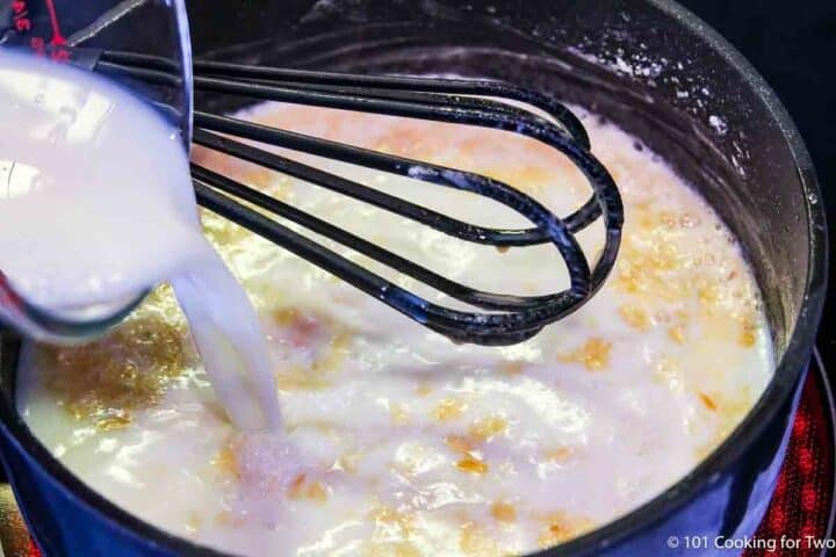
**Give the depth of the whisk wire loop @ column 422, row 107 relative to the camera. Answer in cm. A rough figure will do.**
42 cm

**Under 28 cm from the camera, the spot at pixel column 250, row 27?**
no

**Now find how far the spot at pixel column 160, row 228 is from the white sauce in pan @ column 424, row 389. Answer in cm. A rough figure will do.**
9 cm

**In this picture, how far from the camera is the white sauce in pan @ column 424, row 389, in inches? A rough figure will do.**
18 in

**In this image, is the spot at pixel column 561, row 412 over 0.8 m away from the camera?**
no

